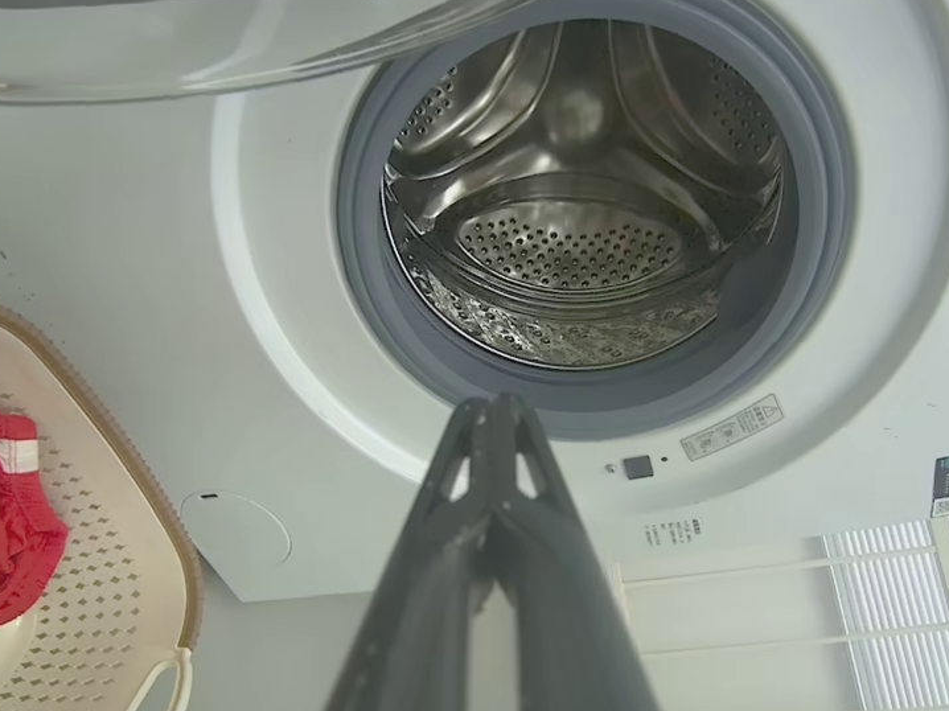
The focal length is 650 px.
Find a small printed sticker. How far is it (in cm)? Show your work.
Pixel: (758, 416)
Edges: (686, 452), (778, 406)
Apparent span = √((778 − 686)² + (452 − 406)²) = 103 px
True span ≈ 8.2 cm
Depth = focal length × true span / apparent span = 650 × 8.2 / 103 = 51.7 cm
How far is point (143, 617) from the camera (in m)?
0.494
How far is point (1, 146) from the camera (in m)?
0.438
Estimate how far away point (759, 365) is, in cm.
49.0
